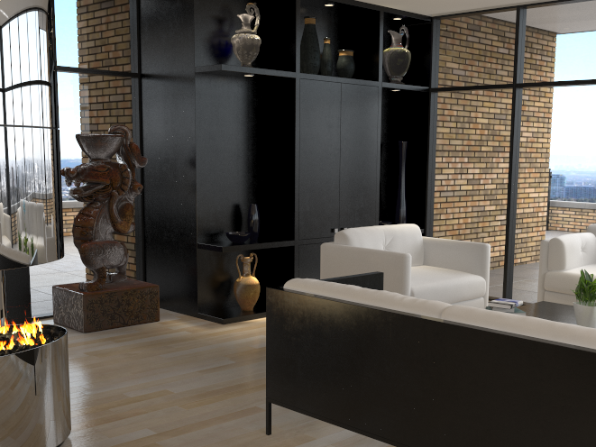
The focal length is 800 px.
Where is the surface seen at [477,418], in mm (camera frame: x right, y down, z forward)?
(687, 747, 2975)

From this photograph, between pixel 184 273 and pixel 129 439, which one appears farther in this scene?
pixel 184 273

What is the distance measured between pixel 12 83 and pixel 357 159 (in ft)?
14.3

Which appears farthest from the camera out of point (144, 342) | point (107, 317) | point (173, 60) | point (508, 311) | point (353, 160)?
point (353, 160)

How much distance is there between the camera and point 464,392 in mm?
3013

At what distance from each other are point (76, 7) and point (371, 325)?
4564 mm

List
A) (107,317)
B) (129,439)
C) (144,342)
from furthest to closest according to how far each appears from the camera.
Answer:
(107,317) > (144,342) > (129,439)

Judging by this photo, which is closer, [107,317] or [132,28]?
[107,317]

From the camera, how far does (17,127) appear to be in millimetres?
3420

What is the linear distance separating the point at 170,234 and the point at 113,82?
4.56 ft

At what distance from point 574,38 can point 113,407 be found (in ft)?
16.4

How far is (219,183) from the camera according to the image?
6776 mm

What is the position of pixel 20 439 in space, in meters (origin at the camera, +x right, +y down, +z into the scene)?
(-1.21, 0.94, 3.49)

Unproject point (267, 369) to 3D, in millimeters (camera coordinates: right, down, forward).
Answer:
(-151, 717, 3893)

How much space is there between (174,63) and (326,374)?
3909mm

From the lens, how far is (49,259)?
3.62 metres

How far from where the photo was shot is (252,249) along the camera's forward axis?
21.7ft

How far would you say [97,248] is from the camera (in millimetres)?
6240

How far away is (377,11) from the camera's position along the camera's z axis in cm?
747

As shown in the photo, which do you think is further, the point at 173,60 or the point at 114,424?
the point at 173,60

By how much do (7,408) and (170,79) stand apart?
391 centimetres

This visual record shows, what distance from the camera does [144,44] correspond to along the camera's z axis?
7.05 m

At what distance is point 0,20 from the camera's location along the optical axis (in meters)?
3.33
